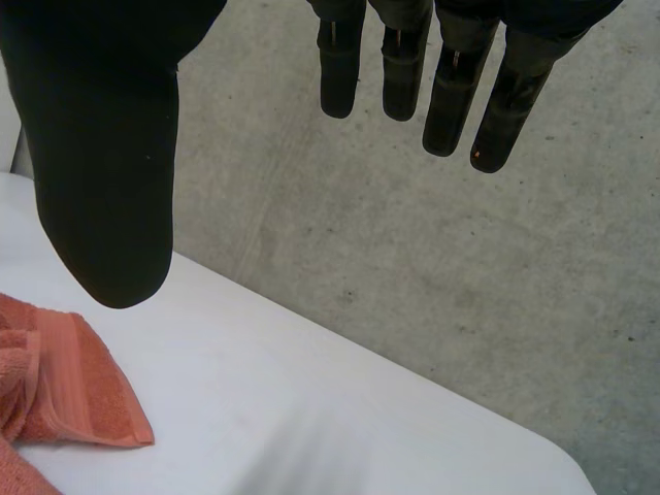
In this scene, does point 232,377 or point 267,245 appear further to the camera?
point 267,245

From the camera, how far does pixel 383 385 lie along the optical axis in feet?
1.995

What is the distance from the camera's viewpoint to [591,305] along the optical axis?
0.639 metres

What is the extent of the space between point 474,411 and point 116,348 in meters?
0.538

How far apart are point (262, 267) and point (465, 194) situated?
384 millimetres

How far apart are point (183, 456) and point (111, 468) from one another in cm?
5.5

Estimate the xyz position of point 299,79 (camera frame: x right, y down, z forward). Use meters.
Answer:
(-0.047, -0.289, 0.714)

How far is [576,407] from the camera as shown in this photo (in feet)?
2.154

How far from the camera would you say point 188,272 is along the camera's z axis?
733 mm

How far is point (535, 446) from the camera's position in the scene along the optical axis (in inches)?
24.50

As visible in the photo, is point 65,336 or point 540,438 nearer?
point 65,336

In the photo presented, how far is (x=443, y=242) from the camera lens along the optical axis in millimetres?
682

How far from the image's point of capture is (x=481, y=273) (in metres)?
0.673

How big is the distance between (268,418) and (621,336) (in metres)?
0.566

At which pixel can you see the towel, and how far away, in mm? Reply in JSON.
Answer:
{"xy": [72, 392], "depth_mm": 327}

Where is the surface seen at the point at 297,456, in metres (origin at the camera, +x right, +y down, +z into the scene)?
(-0.028, 0.205, 0.390)

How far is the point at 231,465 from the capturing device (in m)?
0.348
